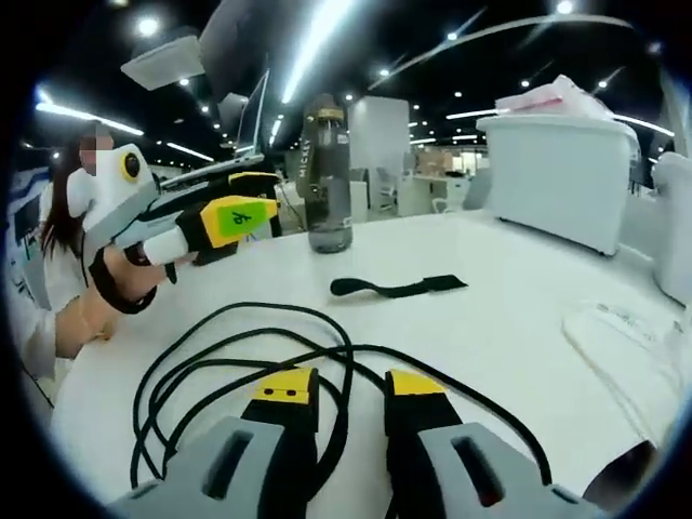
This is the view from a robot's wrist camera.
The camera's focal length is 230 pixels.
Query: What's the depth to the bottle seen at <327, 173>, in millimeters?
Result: 295 mm
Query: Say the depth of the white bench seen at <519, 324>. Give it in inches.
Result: 6.2 in
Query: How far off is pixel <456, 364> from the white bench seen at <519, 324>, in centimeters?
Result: 8.0 cm
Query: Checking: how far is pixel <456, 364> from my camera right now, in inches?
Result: 5.3 in
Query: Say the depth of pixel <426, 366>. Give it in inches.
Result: 5.1 in
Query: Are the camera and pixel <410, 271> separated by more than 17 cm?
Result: Yes
